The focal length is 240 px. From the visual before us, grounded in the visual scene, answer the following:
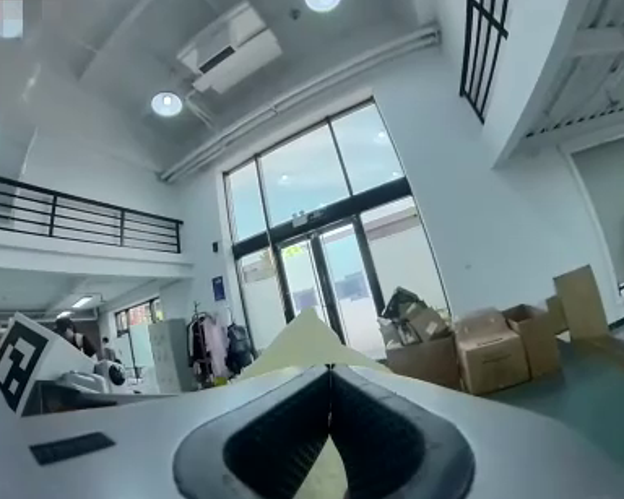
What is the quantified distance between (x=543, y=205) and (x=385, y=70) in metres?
3.26

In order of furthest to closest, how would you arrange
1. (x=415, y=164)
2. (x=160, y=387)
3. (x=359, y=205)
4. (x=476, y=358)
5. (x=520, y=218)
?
(x=160, y=387) → (x=359, y=205) → (x=415, y=164) → (x=520, y=218) → (x=476, y=358)

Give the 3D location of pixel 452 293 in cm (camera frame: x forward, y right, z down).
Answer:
(284.0, 179.5, 57.3)

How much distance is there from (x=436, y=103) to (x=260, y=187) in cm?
337.3

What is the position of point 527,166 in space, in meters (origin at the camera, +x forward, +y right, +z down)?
(2.493, 2.857, -1.108)

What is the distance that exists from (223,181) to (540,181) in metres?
5.49

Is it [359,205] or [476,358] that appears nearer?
[476,358]

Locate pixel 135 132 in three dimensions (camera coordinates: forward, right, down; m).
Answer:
(4.326, -3.758, -2.436)

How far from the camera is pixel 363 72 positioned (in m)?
3.63

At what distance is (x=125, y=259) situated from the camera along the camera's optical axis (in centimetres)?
368.4

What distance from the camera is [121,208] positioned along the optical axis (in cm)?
387.6

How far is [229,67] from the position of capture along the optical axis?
129.43 inches

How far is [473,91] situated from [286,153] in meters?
3.29

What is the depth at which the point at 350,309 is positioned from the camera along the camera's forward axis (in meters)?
3.67

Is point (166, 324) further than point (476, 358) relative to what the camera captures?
Yes

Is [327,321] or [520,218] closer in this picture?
[520,218]

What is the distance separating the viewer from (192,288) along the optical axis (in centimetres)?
469.1

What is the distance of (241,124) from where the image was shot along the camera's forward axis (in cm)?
408.0

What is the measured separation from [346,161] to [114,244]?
4.26 meters

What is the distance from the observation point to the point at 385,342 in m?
2.69

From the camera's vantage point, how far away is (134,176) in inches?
168.43

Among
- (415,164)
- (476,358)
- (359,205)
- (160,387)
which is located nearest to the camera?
(476,358)

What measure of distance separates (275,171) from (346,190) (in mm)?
1525
